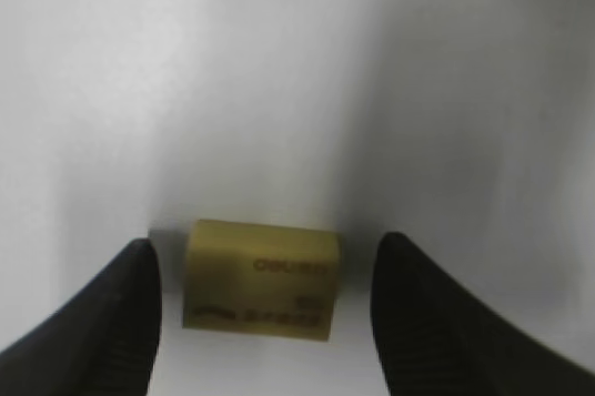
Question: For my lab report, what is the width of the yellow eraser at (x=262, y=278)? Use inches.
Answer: It measures about 0.9 inches.

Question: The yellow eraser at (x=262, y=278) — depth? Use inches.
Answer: Roughly 4.3 inches.

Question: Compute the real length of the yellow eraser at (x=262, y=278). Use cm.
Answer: My estimate is 3.1 centimetres.

